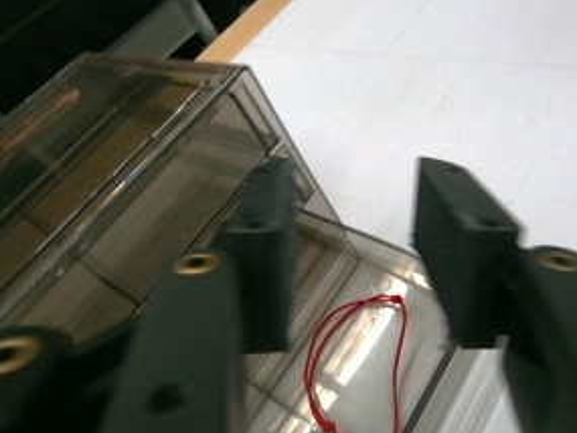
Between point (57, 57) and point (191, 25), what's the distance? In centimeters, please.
roughly 48.9 centimeters
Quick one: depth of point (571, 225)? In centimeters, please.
Somewhere near 17.2 centimeters.
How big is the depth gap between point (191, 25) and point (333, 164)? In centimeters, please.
Around 145.2 centimeters, I think.
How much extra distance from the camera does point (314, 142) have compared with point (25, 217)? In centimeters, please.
5.1 centimeters behind.
